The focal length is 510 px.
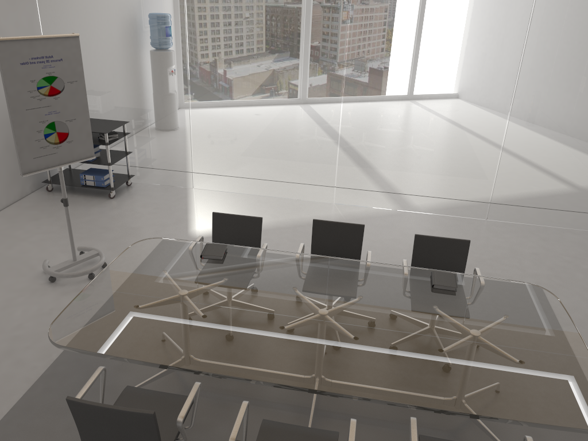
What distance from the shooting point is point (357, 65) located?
5763 mm

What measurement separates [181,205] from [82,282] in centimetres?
187

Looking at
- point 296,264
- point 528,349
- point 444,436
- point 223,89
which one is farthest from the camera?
point 223,89

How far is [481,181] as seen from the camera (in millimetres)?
6055

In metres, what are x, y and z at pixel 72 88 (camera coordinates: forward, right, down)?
(4.24, -1.85, -1.10)

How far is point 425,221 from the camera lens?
6.13 m

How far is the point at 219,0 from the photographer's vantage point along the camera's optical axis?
5738mm

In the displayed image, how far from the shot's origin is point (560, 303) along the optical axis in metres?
3.31

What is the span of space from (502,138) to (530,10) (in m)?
1.35

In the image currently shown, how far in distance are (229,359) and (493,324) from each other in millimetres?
1594

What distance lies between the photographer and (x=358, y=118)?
6.01 metres

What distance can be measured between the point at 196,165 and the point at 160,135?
585mm

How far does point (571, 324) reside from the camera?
3.11 metres

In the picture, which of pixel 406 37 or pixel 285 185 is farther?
pixel 285 185

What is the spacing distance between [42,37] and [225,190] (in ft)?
10.3

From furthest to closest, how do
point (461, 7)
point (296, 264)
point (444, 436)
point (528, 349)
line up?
point (461, 7), point (296, 264), point (444, 436), point (528, 349)

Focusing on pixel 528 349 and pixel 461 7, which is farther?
pixel 461 7

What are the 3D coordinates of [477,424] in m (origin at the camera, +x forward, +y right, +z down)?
(3.14, 1.13, 1.26)

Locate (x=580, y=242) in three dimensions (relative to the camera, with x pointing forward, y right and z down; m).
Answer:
(5.80, 3.26, 0.25)

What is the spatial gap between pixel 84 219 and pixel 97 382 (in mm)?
2763

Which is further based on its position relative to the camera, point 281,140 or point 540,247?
point 281,140

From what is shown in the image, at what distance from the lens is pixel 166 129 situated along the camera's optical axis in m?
6.50

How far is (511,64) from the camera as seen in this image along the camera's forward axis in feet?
18.0
